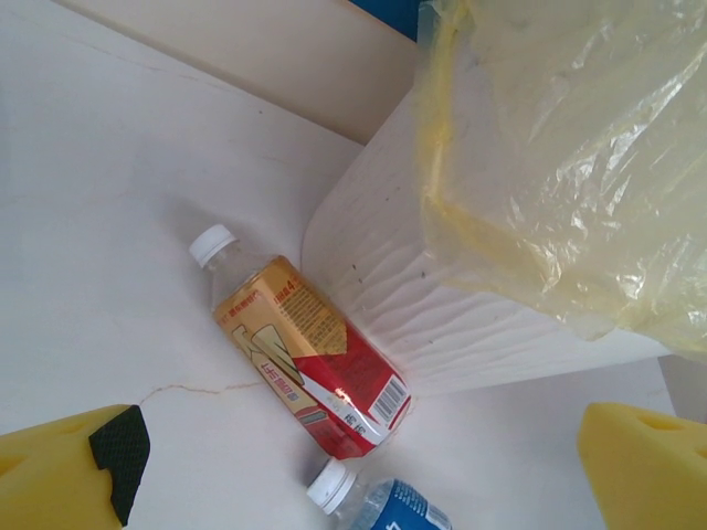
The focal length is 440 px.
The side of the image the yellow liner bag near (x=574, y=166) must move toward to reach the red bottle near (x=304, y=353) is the left.
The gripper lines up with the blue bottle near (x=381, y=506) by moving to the right.
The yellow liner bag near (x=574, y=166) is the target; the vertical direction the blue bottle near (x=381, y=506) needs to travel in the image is up.
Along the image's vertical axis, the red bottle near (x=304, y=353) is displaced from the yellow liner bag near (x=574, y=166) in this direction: down.
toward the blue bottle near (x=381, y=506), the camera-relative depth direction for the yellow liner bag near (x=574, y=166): farther
